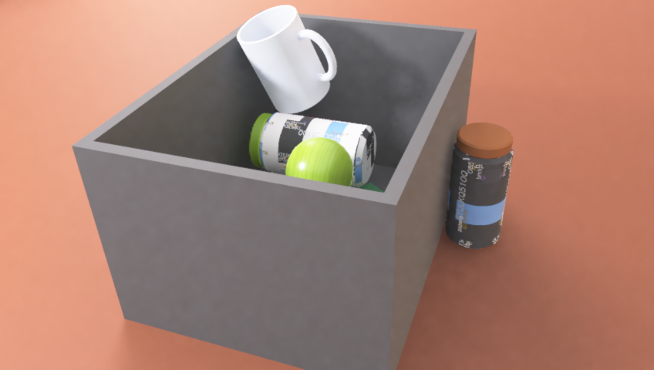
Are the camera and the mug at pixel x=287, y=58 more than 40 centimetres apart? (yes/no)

yes

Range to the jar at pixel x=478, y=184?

Judging by eye, the jar at pixel x=478, y=184 is 68.7 centimetres from the camera.

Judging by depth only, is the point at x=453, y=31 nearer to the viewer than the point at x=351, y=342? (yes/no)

no

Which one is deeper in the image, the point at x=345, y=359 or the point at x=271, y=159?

When the point at x=271, y=159 and the point at x=345, y=359 are compared by camera distance, the farther is the point at x=271, y=159.

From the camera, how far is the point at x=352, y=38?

The point at x=352, y=38 has a depth from the camera of 81.3 centimetres.

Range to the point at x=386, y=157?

From where the picture was taken, the point at x=386, y=157 is about 89.7 centimetres away.

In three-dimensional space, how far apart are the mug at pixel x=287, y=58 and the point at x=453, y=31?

In the real scene, the mug at pixel x=287, y=58 and the point at x=453, y=31 are separated by 21.3 centimetres, point to point.

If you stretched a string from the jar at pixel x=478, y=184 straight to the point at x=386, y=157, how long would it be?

Straight-line distance, the jar at pixel x=478, y=184 to the point at x=386, y=157: 22.9 centimetres.

